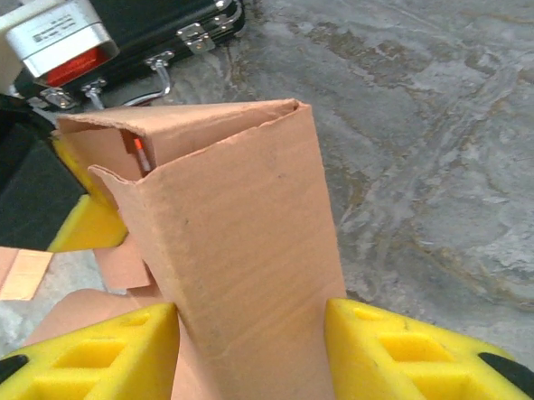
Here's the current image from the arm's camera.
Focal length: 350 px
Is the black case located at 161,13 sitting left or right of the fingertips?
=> left
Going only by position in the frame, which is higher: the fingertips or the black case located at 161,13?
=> the black case located at 161,13
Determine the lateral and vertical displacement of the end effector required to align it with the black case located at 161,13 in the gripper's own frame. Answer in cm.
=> left by 8.8 centimeters / up by 7.6 centimeters
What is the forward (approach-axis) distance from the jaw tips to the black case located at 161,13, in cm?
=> approx. 33.0 centimeters
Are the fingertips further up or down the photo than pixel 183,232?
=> down
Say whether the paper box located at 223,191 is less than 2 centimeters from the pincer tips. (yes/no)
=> no
